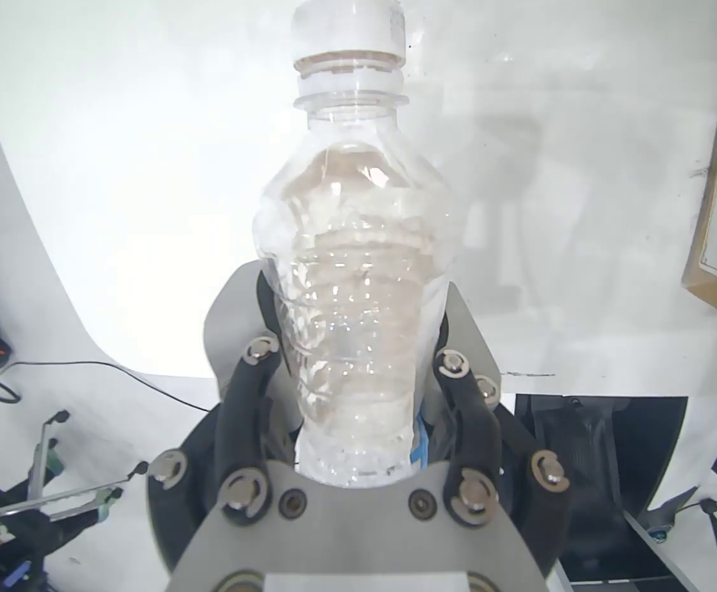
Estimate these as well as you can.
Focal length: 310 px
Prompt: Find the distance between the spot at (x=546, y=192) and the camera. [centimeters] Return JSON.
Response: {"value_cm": 15.3}

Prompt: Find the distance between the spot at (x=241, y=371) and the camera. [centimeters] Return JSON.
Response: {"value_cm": 8.3}

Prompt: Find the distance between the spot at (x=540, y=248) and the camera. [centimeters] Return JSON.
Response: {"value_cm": 16.7}

